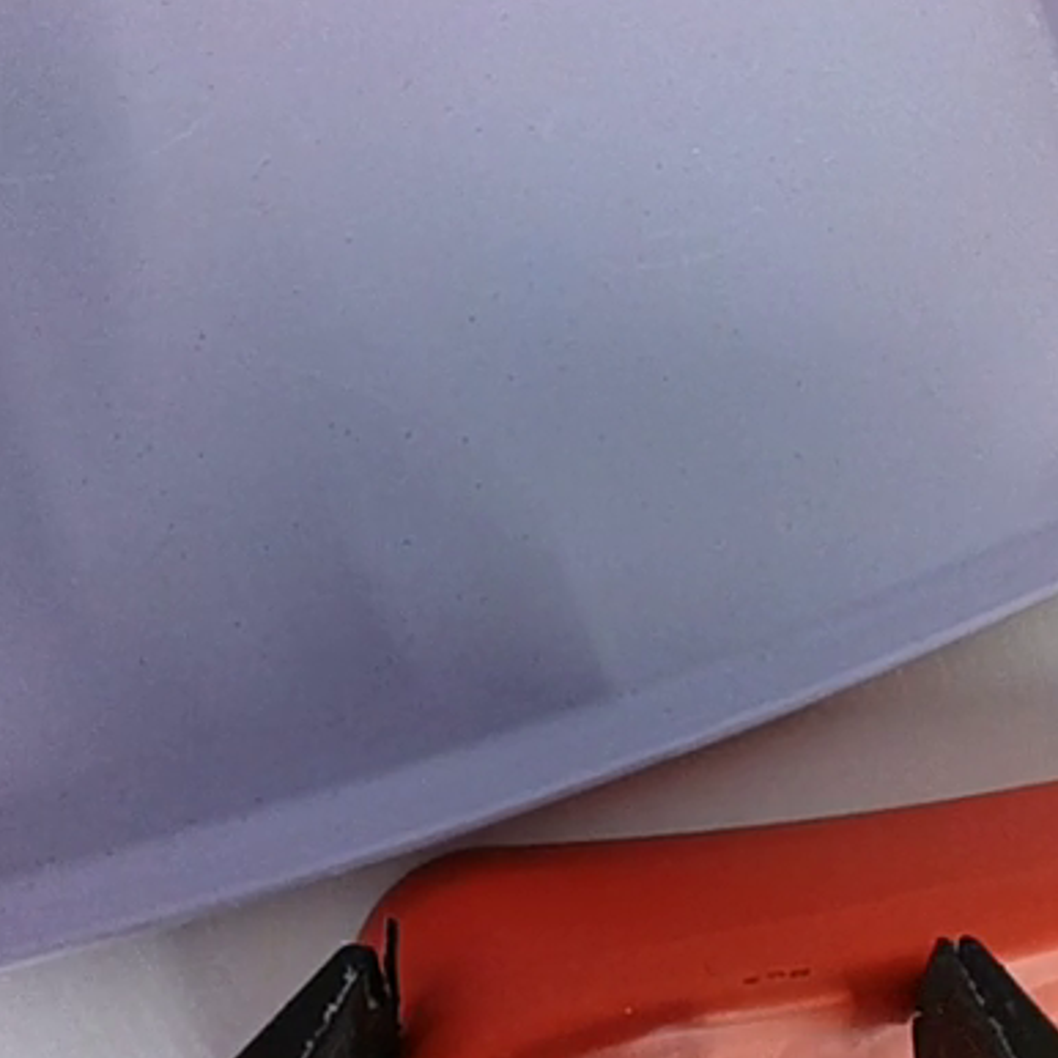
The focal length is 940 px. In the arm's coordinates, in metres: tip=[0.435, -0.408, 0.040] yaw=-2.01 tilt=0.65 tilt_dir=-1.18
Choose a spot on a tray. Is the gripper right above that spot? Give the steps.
Tray: at (497, 289)
Spot straight below the gripper: (656, 1002)
Offset right in the image ≈ -0.006 m
Offset up in the image ≈ 0.085 m
Image right, in the arm's axes = (cos(yaw), sin(yaw)) = (cos(-2.01), sin(-2.01)) = (-0.425, -0.905)
Image up, in the arm's axes = (-sin(yaw), cos(yaw)) = (0.905, -0.425)
Move = offset right * image right + offset up * image up = -0.006 * (-0.425, -0.905) + 0.085 * (0.905, -0.425) = (0.079, -0.031) m
New position = tip + move = (0.435, -0.408) + (0.079, -0.031) = (0.514, -0.439) m
Distance to move = sqrt(0.079^2 + (-0.031)^2) = 0.085 m
Lined up (within 0.02 m)? 0.085 >= 0.02, so no
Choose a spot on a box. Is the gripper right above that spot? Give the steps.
Box: at (851, 977)
Spot straight below the gripper: (656, 1002)
Offset right in the image ≈ 0.016 m
Offset up in the image ≈ 0.004 m
Image right, in the arm's axes = (cos(yaw), sin(yaw)) = (cos(-2.01), sin(-2.01)) = (-0.425, -0.905)
Image up, in the arm's axes = (-sin(yaw), cos(yaw)) = (0.905, -0.425)
Move = offset right * image right + offset up * image up = 0.016 * (-0.425, -0.905) + 0.004 * (0.905, -0.425) = (-0.003, -0.016) m
New position = tip + move = (0.435, -0.408) + (-0.003, -0.016) = (0.432, -0.424) m
Distance to move = sqrt((-0.003)^2 + (-0.016)^2) = 0.016 m
Lined up (within 0.02 m)? 0.016 < 0.02, so yes
